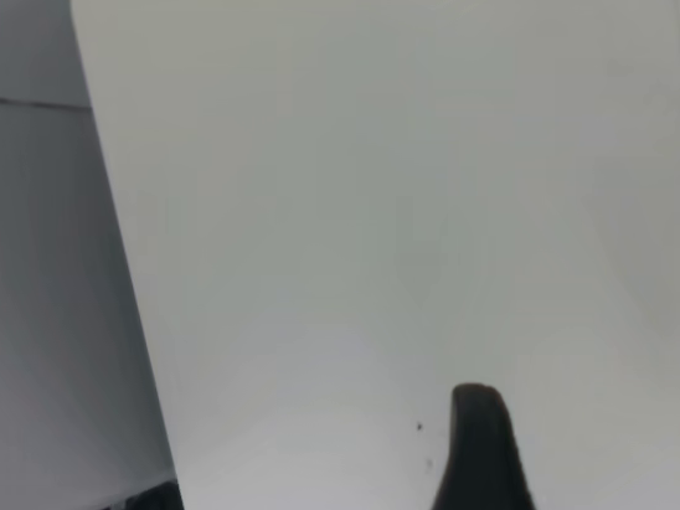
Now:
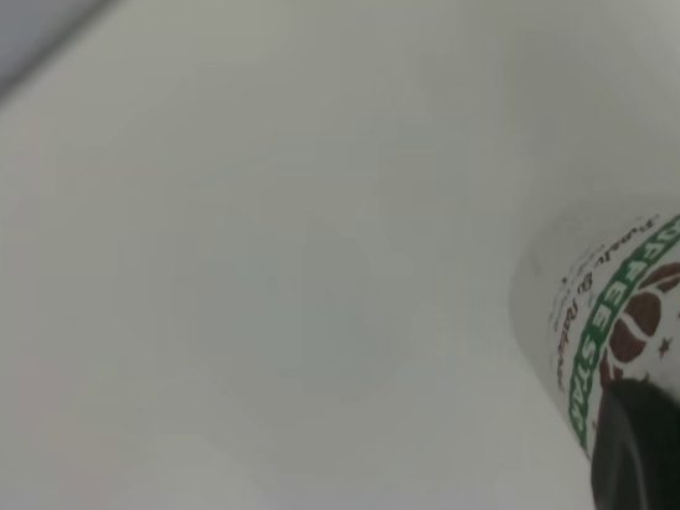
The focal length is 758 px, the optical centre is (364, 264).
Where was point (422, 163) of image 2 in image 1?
out of view
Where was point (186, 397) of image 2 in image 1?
[327, 176]
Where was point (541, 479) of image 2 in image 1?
[668, 312]
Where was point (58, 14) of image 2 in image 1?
out of view
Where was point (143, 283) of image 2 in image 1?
[311, 56]
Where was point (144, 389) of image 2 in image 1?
[290, 162]
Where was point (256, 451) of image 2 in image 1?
[380, 238]
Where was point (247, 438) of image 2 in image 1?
[375, 225]
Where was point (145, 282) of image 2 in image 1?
[314, 55]
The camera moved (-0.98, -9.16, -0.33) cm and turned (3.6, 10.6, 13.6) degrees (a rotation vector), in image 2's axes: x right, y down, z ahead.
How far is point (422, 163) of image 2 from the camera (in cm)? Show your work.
Same point in image 1: out of view, so can't triangulate
Estimated depth ≈ 40.0 cm
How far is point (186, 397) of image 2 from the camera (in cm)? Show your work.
Same point in image 1: (327, 176)
Lens distortion: small
Without the rotation = (327, 176) rotated by (-3.6, -10.6, -13.6) degrees = (171, 250)
Disparity in y = 250 − 397 = -147 px
Pixels from centre = 250 − 264 = -14 px
Depth = (focal length × move down − pixels from centre × move ahead) ÷ disparity = (758 × (-9.16) − (-14) × (-0.33)) ÷ (-147) = (-6943.28 − 4.62) ÷ (-147) = -6947.9 ÷ (-147) = 47.3 cm
